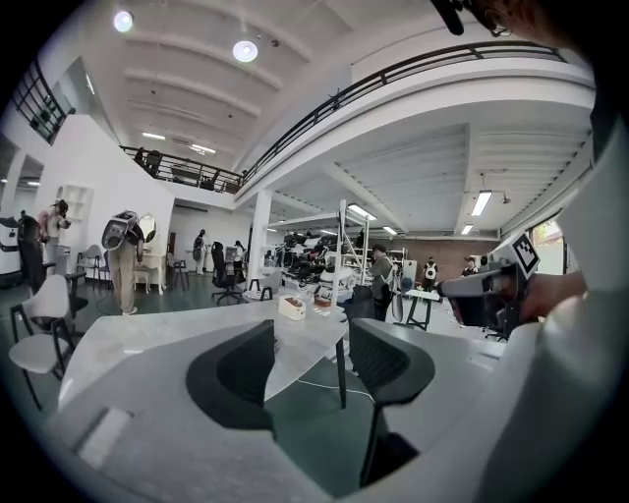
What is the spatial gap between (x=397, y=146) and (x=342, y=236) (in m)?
1.587

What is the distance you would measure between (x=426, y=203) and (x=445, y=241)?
2882 millimetres

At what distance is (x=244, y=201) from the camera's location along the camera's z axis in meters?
4.047

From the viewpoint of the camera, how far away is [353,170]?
246.1cm

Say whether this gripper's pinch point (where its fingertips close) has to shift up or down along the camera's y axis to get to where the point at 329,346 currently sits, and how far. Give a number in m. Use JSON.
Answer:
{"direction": "down", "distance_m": 0.379}

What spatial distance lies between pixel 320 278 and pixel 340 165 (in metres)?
1.956

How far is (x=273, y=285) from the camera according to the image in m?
2.066

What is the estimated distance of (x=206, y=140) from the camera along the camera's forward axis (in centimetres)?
565.6

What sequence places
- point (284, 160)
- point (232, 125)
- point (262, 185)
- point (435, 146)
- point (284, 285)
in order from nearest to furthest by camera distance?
point (435, 146)
point (284, 160)
point (262, 185)
point (284, 285)
point (232, 125)

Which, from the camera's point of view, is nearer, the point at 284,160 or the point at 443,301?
the point at 284,160

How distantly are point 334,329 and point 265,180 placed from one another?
3.129m

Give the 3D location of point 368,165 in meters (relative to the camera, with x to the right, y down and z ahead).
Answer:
(0.930, -1.414, 2.252)

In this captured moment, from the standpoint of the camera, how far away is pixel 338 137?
1.537m

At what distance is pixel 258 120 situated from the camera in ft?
15.548

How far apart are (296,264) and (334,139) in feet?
5.982

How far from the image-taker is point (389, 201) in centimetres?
351.0

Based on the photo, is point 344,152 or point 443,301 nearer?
point 344,152

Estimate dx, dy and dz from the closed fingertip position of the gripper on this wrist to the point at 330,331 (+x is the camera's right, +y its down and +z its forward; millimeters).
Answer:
(84, 386, 611)

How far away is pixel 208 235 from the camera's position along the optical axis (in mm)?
5081

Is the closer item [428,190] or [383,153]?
[383,153]

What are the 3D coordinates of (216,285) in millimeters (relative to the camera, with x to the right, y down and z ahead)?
(-1860, 713, 2530)

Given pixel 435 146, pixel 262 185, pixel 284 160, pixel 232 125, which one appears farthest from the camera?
pixel 232 125

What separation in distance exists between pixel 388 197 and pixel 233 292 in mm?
4216

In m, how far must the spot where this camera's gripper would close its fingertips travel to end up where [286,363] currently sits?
0.503

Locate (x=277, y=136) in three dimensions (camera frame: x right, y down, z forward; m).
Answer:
(-1.321, -4.182, 4.663)

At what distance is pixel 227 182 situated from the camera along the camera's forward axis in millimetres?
4973

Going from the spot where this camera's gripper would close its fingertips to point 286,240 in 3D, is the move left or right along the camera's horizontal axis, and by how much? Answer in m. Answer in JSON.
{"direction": "left", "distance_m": 0.421}
